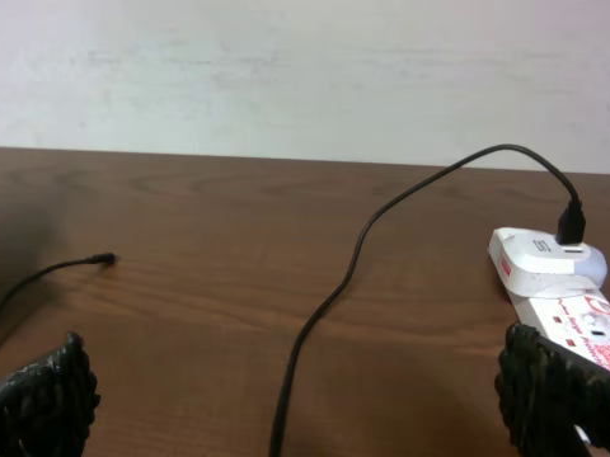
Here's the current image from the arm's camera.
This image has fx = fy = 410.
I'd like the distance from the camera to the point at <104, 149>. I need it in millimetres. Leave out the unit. 657
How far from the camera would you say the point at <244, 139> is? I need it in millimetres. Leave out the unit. 615
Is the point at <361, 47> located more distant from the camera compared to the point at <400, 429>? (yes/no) Yes
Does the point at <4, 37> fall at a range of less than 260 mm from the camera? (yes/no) No
